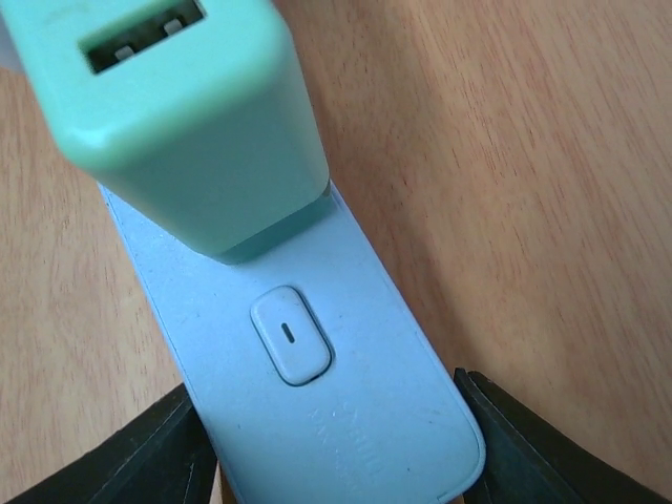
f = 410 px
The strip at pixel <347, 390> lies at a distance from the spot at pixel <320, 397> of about 0.5 cm.
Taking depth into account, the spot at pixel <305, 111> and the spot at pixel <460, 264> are 6.4 cm apart.
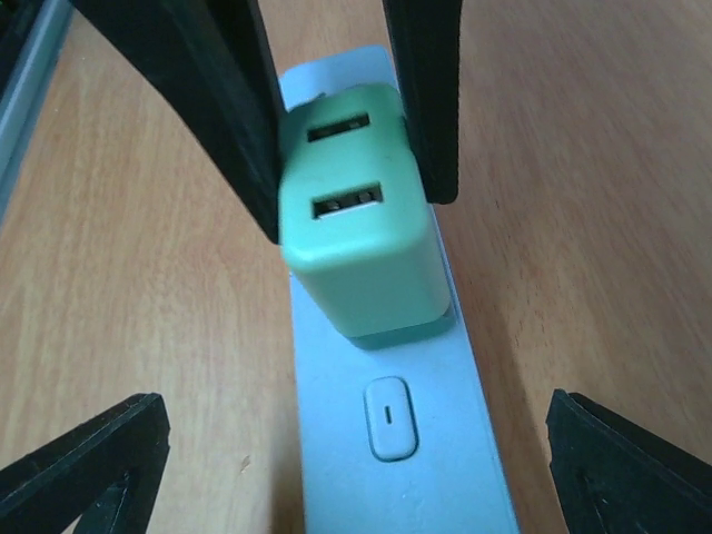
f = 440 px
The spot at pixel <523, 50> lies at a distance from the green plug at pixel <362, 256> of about 17.0 cm.
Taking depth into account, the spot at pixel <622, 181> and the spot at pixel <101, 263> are 19.7 cm apart.
